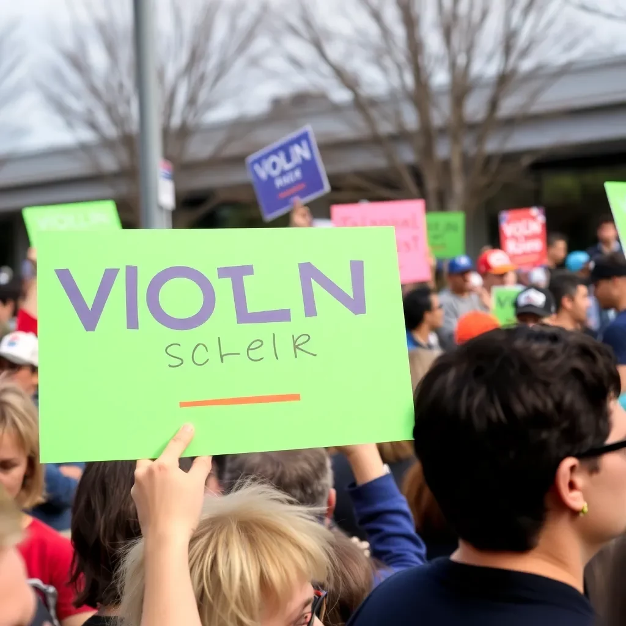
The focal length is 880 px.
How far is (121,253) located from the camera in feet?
5.54

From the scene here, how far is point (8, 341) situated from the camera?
439 cm

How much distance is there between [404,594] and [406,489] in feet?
4.64

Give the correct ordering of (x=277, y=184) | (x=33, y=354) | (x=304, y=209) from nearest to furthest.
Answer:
(x=33, y=354) < (x=304, y=209) < (x=277, y=184)

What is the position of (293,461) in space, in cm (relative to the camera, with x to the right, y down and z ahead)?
(-6, 42, 250)

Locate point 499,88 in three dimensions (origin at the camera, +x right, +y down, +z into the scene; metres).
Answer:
(4.07, -4.92, 19.20)

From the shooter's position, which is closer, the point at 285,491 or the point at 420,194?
the point at 285,491

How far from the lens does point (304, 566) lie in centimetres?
170

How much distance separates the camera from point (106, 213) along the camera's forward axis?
5.82 meters

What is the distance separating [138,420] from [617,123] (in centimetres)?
2041

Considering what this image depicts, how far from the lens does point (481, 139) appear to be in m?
20.1

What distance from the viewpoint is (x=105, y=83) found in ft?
71.0

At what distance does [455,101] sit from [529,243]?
8986mm

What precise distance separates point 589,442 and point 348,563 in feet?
3.18

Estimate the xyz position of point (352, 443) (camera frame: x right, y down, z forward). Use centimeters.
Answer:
(7, 24, 163)

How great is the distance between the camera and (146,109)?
23.1 feet

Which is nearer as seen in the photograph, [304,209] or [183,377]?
[183,377]

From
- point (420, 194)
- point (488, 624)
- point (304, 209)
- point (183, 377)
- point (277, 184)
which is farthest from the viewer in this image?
point (420, 194)

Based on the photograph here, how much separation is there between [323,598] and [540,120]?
2010 centimetres

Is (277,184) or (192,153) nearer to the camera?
(277,184)

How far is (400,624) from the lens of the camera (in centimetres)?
132

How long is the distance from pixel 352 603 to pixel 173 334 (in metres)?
0.85

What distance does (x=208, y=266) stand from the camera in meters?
1.72
